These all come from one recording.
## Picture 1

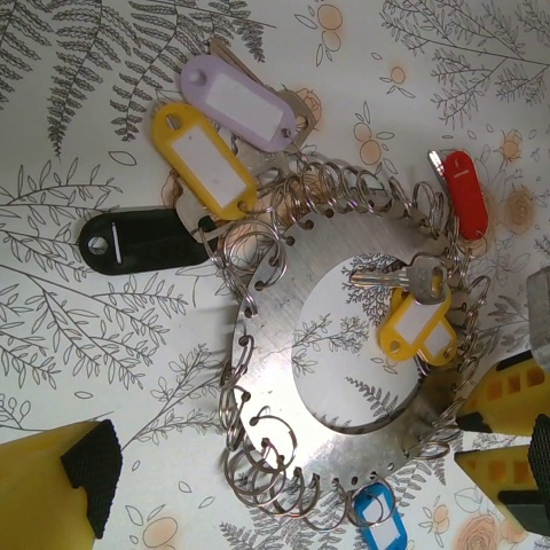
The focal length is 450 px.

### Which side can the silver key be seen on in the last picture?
Right.

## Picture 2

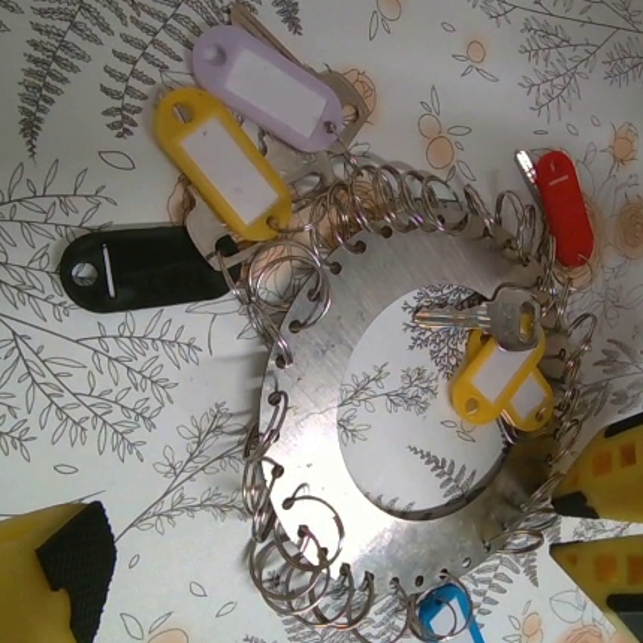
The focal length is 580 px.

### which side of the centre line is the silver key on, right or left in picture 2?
Right.

